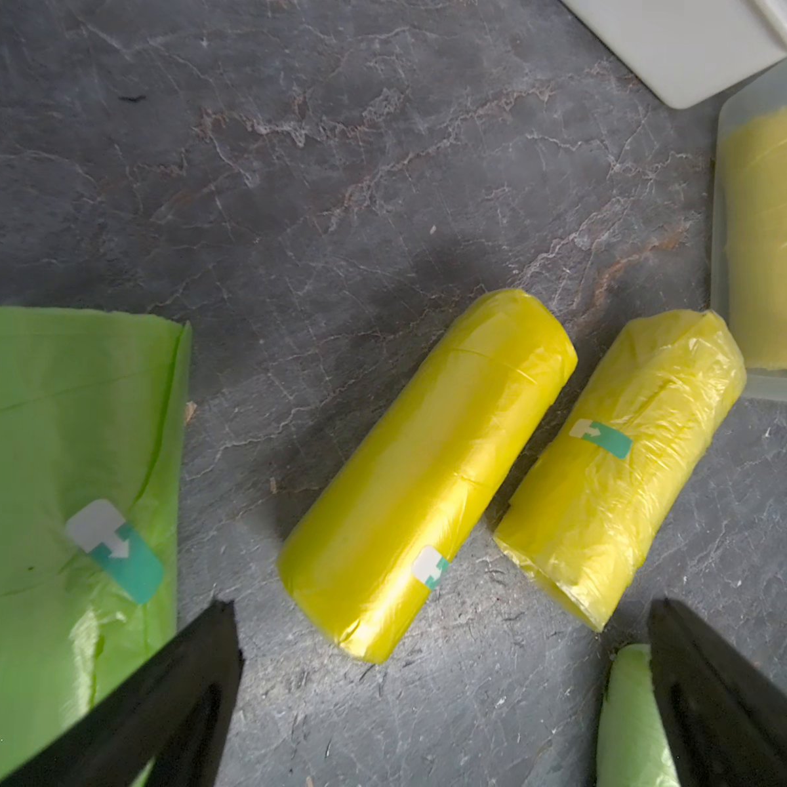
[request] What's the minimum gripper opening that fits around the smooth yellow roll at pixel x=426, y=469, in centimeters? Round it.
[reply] 5cm
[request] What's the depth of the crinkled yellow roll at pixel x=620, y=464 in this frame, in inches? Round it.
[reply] 7in
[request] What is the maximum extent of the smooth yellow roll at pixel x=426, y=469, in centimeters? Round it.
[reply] 13cm
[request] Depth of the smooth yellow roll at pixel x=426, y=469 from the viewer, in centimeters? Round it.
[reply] 15cm
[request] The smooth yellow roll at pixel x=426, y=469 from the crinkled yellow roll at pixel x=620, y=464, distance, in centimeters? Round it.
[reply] 9cm
